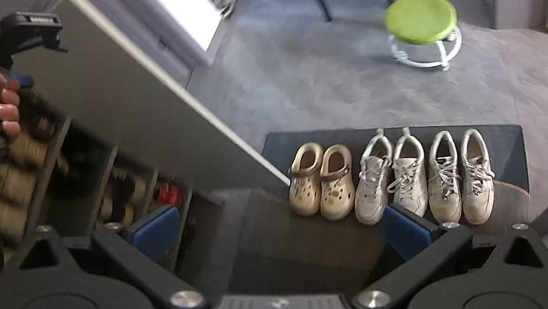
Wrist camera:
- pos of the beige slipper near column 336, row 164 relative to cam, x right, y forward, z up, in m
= (0.193, 1.089, -0.079)
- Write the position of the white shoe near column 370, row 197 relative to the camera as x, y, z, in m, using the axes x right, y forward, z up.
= (0.271, 0.934, -0.169)
